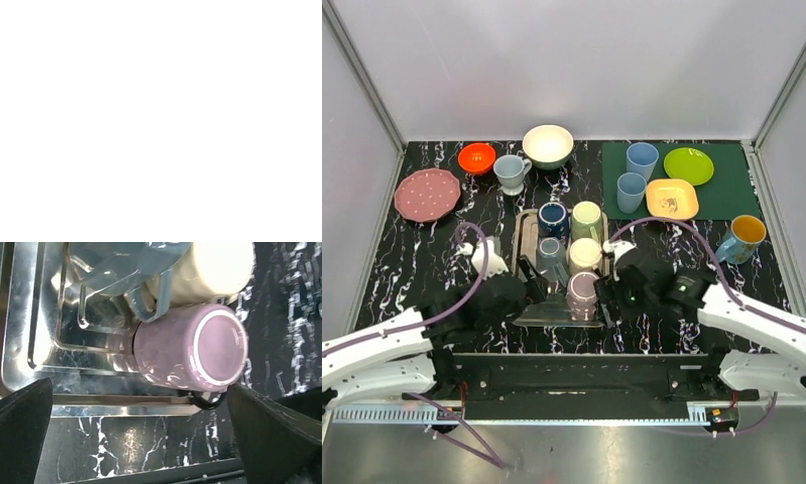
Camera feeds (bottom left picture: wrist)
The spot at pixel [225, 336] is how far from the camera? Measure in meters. 0.284 m or so.
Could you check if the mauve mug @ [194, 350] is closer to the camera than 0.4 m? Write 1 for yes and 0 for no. 1
